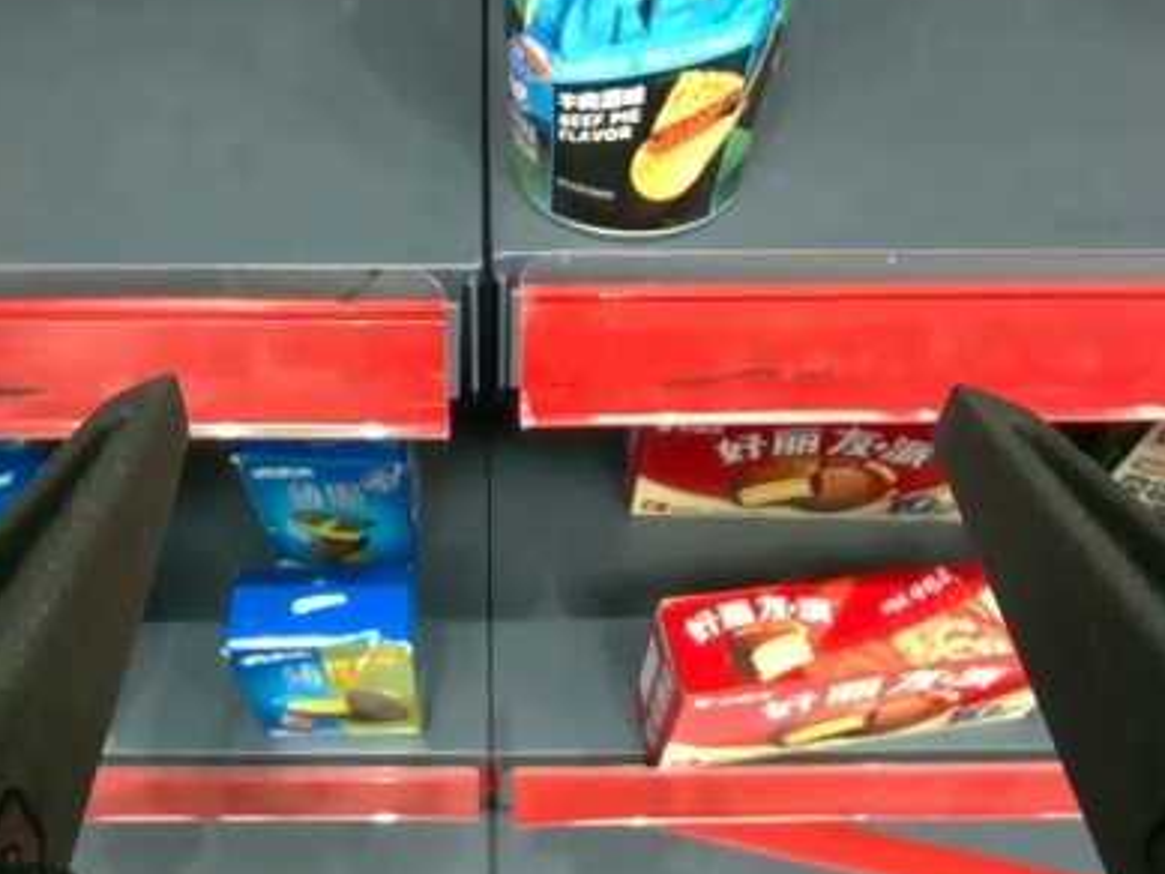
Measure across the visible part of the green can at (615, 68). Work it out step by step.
Physical size ≈ 6.2 cm
Edges: (510, 68), (774, 68)
Size in pixels = 774 - 510 = 264 px
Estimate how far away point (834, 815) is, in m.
0.546
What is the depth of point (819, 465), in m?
0.566
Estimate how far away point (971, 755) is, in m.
0.531
